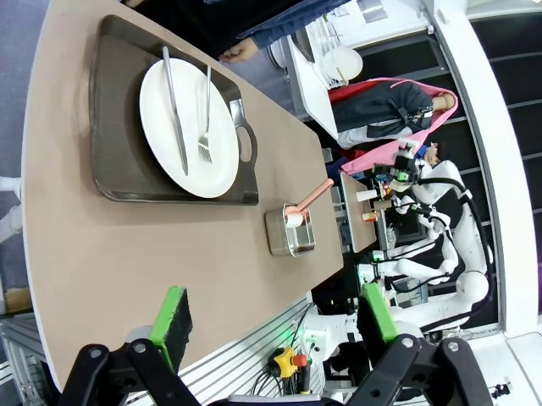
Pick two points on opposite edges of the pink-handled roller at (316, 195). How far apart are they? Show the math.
Real size ≈ 12.7 cm
Opposite edges: (290, 214), (333, 184)
Size in the image = √((333 − 290)² + (214 − 184)²) = 52 px
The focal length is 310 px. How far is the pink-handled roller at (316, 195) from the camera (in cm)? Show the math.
Depth = focal length × real size / size in the image = 310 × 12.7 / 52 = 75.7 cm
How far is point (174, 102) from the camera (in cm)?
46.1
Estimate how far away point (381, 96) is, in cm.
191.3
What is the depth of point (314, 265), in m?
0.95
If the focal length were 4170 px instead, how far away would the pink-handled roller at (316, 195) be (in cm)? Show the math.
Depth = focal length × real size / size in the image = 4170 × 12.7 / 52 = 1018.4 cm
